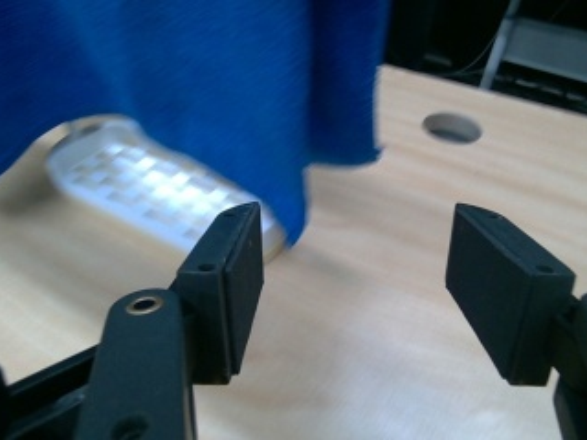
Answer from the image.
Question: Between the spot at pixel 576,418 and the ribbed container near 145,193, what's the distance, in mm? Reply in plain English.
Answer: Looks like 242 mm.

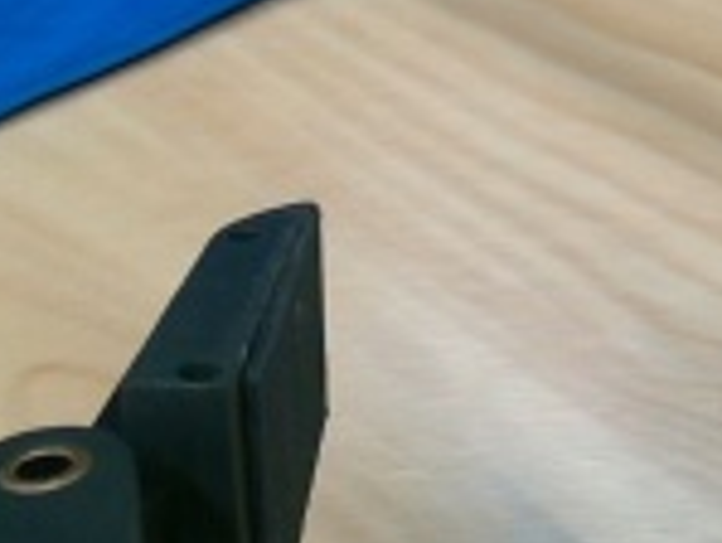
Question: Between the spot at pixel 365,521 and the spot at pixel 419,109, what's the distance, in mm? Reply in plain English.
Answer: Looks like 75 mm.

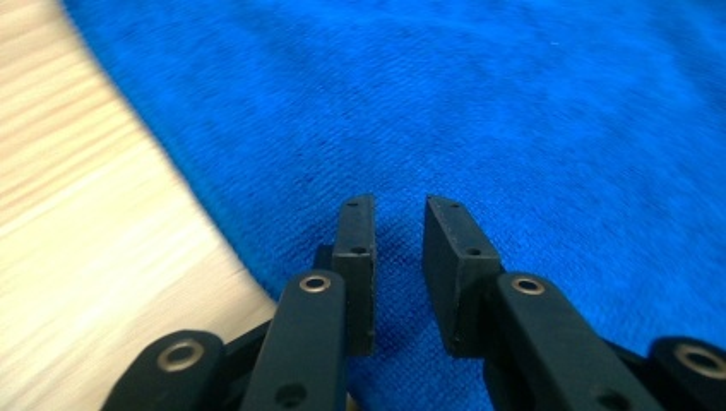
Question: Between the towel near 514,103 and the spot at pixel 154,208, what's the distance, in mm? Reply in plain English.
Answer: Looks like 164 mm.

